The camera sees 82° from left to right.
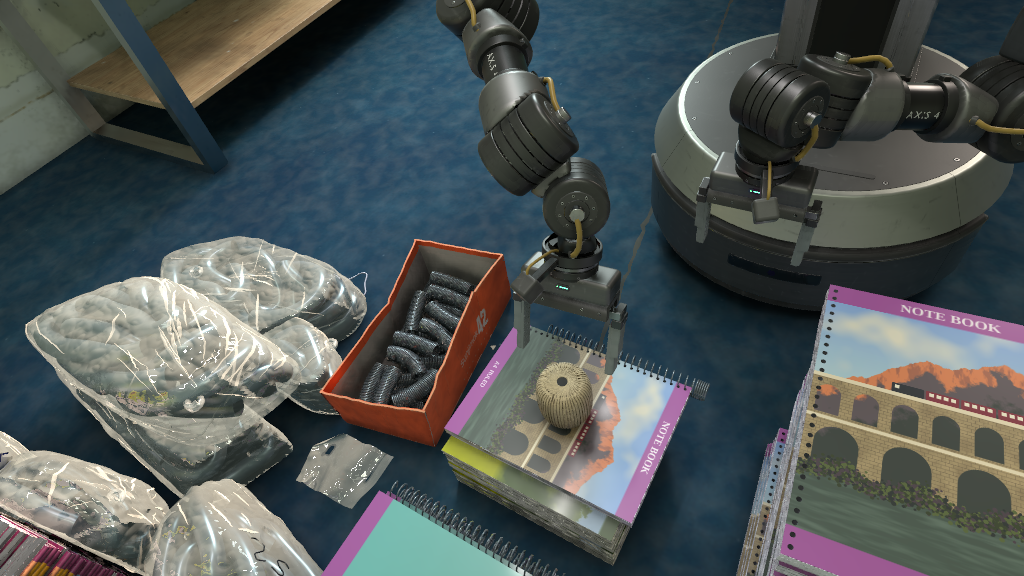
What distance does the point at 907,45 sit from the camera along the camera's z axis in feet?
2.997

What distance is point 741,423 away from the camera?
899 millimetres

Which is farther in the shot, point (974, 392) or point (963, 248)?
point (963, 248)

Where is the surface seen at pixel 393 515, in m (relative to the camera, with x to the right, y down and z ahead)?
(-0.138, 0.265, 0.682)

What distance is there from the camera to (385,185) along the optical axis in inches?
56.16

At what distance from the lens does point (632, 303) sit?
1080mm

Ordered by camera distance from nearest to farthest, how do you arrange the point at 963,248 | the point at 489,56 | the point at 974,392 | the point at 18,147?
the point at 974,392, the point at 489,56, the point at 963,248, the point at 18,147

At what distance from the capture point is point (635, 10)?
1.804 meters

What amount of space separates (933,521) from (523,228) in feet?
2.990

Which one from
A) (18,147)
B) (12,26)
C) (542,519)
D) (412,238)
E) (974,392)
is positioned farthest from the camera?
(18,147)

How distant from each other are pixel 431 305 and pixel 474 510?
374 mm

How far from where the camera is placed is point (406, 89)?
67.27 inches

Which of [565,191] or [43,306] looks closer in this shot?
[565,191]

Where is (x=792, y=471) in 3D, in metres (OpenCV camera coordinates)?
(0.241, 0.158, 0.504)

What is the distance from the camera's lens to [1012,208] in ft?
3.563

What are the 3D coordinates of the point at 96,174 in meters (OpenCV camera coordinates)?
(-1.182, -0.323, 1.669)

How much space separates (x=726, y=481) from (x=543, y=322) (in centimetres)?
40.7

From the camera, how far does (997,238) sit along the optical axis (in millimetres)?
1048

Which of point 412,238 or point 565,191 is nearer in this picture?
point 565,191

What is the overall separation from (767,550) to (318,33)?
2.091 meters

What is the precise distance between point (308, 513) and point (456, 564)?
381mm

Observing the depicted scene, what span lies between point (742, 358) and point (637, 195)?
1.463 feet

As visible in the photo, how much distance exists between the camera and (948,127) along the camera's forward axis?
0.655m
